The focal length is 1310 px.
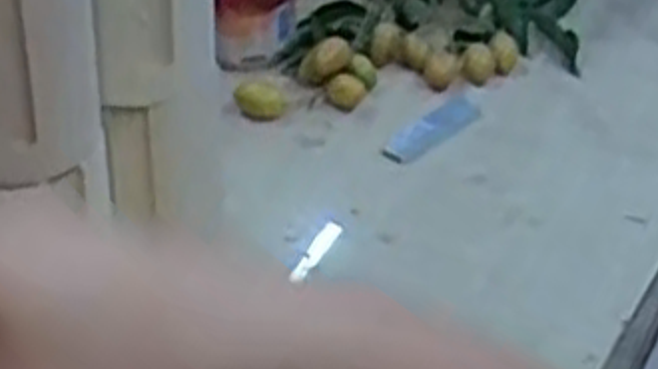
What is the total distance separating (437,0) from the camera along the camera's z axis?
0.863 metres

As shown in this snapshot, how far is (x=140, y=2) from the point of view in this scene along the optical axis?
1.923ft

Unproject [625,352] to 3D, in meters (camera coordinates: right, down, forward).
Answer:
(0.148, 0.084, 0.648)

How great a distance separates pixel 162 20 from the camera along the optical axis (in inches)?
23.54

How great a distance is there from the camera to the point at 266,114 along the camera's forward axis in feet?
2.581

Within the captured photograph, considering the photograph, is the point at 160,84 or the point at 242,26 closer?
the point at 160,84

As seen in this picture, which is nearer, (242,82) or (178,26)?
(178,26)

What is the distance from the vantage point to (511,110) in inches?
31.48

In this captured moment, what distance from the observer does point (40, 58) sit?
0.538 metres

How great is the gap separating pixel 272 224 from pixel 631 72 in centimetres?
28.0

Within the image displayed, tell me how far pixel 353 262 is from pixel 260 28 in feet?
0.667

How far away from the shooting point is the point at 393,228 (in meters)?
0.696

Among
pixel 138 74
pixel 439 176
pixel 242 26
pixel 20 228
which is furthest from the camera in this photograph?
pixel 242 26

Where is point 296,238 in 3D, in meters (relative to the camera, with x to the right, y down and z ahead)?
(-0.017, 0.028, 0.689)

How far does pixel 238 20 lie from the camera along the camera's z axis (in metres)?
0.815

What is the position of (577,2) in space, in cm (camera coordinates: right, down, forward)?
(17.3, -12.6, 91.2)

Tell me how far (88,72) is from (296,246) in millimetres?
163

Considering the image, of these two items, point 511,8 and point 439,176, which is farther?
point 511,8

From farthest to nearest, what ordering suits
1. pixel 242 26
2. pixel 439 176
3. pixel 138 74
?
pixel 242 26 > pixel 439 176 > pixel 138 74

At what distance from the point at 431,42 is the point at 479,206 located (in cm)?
15.3

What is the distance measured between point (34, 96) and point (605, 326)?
29.1 cm

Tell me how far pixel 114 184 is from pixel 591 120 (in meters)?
0.321

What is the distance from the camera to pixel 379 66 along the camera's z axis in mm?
833
